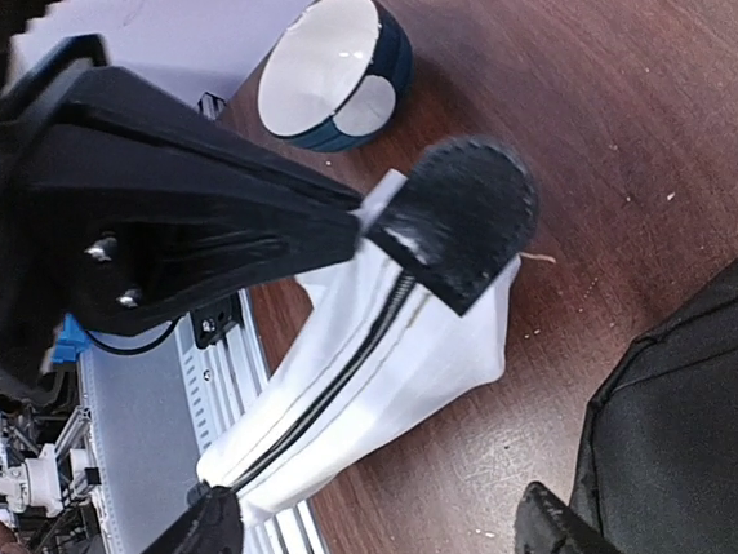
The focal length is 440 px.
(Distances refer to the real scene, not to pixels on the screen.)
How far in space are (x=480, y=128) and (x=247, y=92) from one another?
293 mm

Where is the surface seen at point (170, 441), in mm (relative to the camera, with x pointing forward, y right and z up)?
(417, -214, -177)

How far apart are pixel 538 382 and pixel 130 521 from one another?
0.58 meters

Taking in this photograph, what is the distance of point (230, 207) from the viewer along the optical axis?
0.09m

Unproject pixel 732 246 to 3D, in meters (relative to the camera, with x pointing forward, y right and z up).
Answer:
(0.148, 0.161, 0.014)

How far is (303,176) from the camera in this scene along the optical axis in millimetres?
103

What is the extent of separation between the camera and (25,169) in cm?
7.0

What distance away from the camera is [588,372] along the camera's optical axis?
0.606 ft

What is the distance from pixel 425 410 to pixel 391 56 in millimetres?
199

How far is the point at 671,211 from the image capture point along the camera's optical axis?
169mm

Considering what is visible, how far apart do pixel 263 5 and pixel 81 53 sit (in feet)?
1.23

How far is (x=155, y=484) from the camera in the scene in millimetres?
435

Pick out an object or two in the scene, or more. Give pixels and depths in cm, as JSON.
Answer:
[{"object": "pouch", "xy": [376, 382], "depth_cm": 11.7}]

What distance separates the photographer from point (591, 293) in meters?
0.19

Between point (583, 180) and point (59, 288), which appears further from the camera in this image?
point (583, 180)

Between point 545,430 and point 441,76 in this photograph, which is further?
point 441,76

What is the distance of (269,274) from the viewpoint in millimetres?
114
